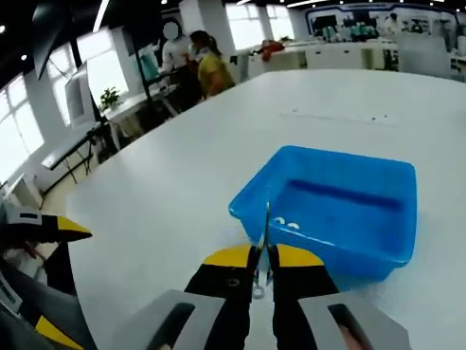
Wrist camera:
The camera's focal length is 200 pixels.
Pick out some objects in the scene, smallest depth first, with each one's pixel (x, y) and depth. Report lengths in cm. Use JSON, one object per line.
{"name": "blue plastic tray", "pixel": [357, 213], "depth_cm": 19.9}
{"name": "green potted plant", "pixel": [109, 99], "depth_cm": 222.8}
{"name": "computer monitor", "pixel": [319, 23], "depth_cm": 457.1}

